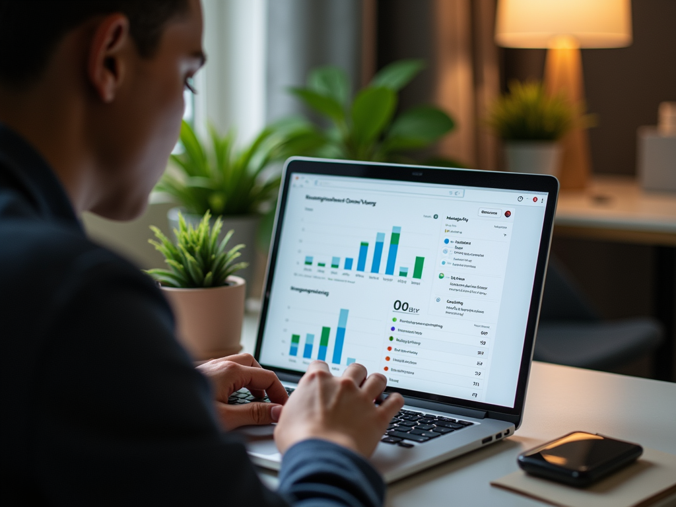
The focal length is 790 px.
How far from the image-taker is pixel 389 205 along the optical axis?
97 centimetres

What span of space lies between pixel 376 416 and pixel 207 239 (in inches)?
19.3

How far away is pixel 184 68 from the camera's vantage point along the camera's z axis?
2.14ft

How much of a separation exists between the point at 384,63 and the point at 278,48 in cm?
57

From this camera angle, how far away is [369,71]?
247 centimetres

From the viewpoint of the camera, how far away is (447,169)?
0.94 m

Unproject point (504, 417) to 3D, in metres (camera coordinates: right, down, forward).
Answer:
(0.18, 0.18, 0.86)

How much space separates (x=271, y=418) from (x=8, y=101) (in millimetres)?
430

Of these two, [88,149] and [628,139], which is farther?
[628,139]

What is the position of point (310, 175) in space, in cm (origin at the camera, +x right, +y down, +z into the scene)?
(-4, -10, 104)

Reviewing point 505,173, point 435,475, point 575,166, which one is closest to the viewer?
point 435,475

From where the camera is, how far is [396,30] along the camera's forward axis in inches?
105

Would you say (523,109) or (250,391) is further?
(523,109)

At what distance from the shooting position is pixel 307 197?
1.04 m

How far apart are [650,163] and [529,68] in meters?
0.83

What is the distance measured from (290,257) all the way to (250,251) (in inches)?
23.0

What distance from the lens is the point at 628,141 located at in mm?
3088

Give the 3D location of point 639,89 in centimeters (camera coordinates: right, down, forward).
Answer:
(115, -63, 302)

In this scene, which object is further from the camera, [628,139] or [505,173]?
[628,139]

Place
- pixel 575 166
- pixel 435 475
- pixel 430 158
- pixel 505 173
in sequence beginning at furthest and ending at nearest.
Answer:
1. pixel 575 166
2. pixel 430 158
3. pixel 505 173
4. pixel 435 475

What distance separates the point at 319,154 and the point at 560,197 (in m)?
0.91

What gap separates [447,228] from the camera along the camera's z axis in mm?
928

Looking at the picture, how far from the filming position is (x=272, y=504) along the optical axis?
0.53m
